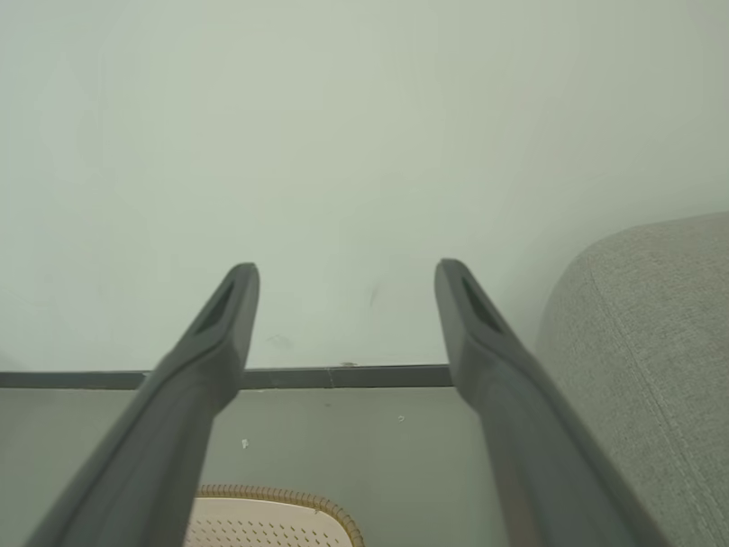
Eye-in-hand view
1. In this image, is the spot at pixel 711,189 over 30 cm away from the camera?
Yes.
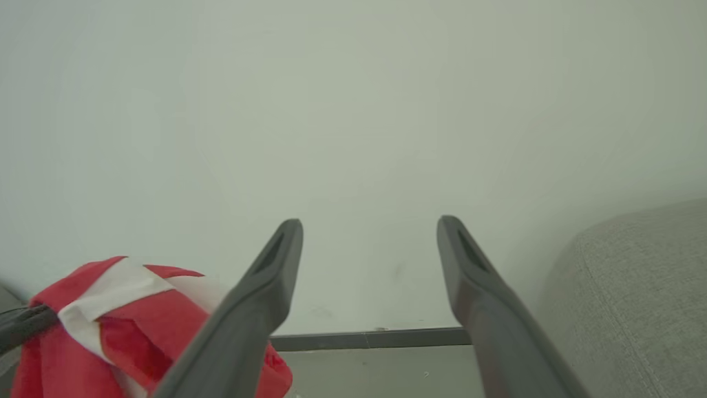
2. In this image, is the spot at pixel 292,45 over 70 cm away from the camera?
No.
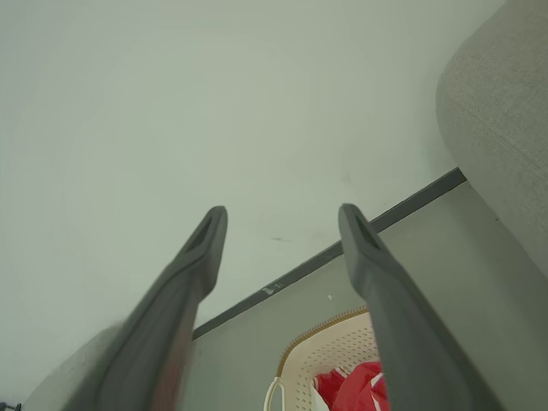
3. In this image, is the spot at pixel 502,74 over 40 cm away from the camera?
No.
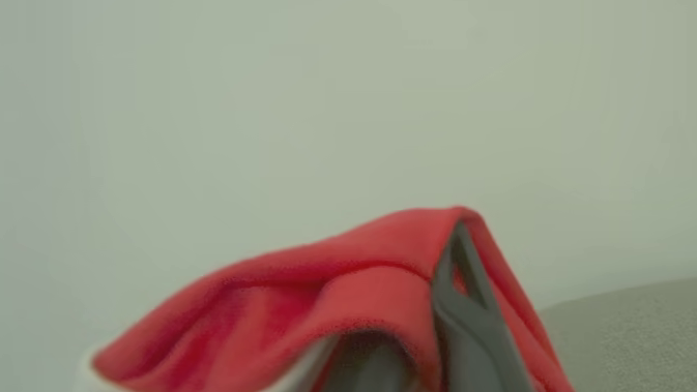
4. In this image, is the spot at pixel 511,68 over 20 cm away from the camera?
Yes.
